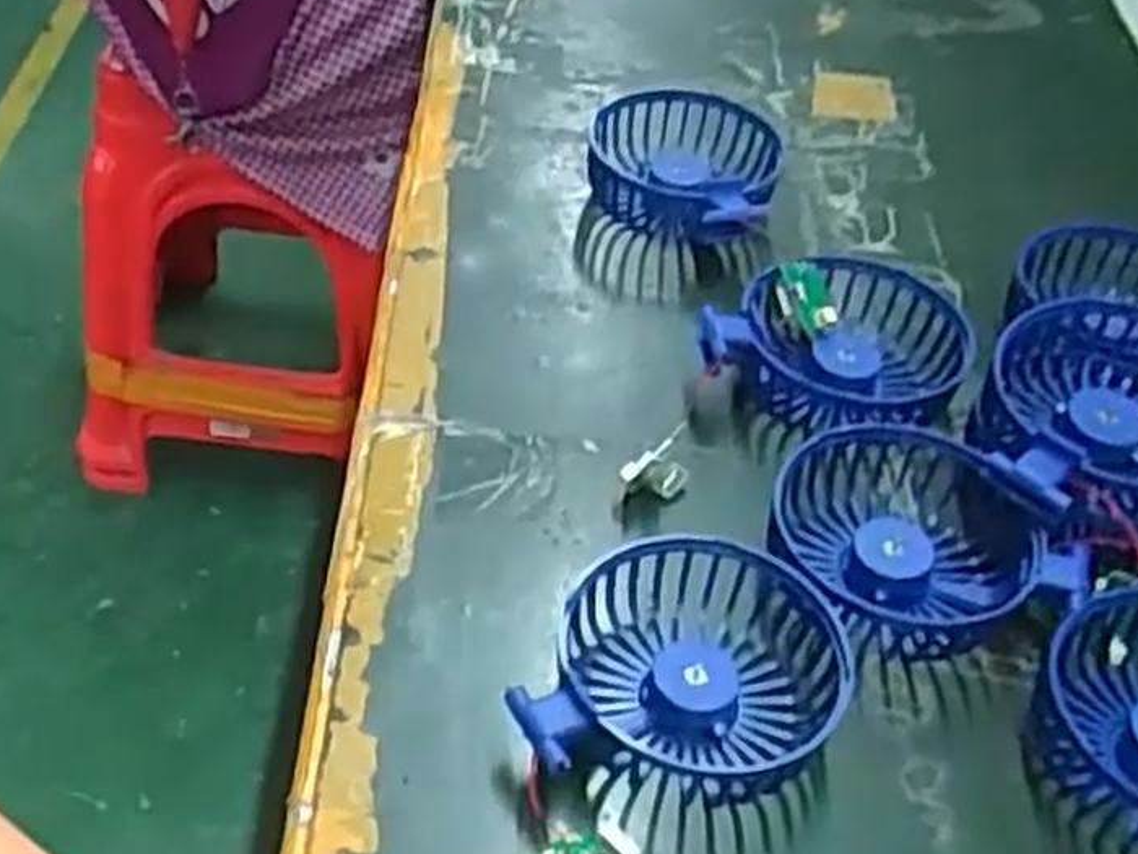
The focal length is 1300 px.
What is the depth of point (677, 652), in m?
0.396
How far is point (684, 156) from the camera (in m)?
0.594
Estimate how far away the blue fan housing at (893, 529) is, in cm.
45.6
